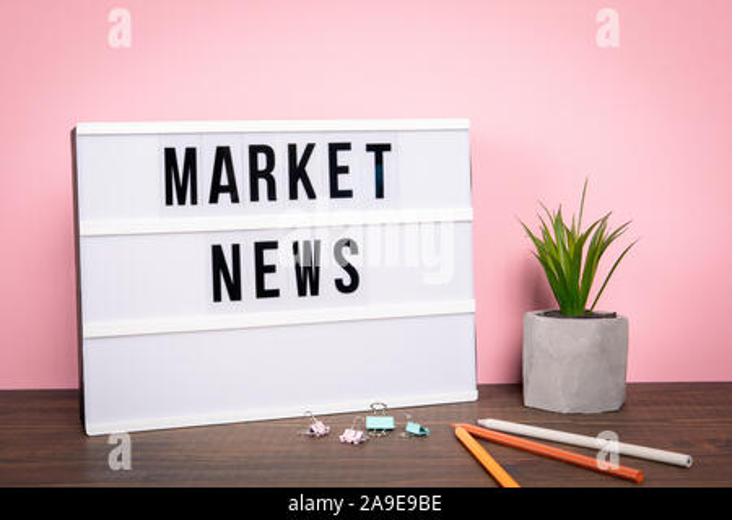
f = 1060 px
Comparing the potted plant and the orange pencil at (552, 452), the smaller distance from the camera belongs to the orange pencil.
Comparing the white pencil at (588, 442) and pixel (322, 65), the smaller distance from the camera belongs to the white pencil at (588, 442).
The depth of the white lightbox panel is 85cm.
The camera is separated from the gray cement pot at (575, 363) by 84cm.
The z-distance from the camera to pixel (113, 275) is 82cm.
Pixel (230, 384) lies at roughly 84cm from the camera.
